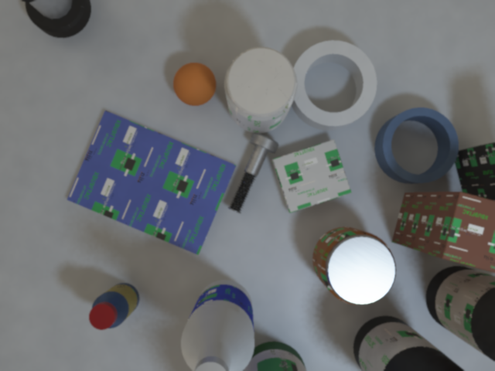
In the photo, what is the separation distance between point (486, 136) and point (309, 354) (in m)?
0.384

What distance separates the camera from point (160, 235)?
76.1cm

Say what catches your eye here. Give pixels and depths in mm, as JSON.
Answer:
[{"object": "jar", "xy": [354, 265], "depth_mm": 654}]

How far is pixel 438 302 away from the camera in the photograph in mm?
717

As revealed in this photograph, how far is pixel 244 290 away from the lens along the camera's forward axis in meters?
0.754

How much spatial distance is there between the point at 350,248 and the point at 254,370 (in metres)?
0.186

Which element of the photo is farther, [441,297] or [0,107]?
[0,107]

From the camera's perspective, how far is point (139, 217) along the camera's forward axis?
0.761 m

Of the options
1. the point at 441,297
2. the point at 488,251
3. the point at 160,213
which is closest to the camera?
the point at 488,251

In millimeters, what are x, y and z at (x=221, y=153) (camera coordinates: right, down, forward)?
(-35, -44, 773)

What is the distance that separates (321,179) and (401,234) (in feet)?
0.412

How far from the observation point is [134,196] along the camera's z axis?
2.500ft

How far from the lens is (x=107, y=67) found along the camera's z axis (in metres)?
0.775

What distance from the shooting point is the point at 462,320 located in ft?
2.097

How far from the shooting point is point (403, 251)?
0.771m

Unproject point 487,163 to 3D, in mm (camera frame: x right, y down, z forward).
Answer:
(285, -26, 670)

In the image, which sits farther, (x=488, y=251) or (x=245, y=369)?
(x=245, y=369)

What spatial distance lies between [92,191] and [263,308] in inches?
11.05
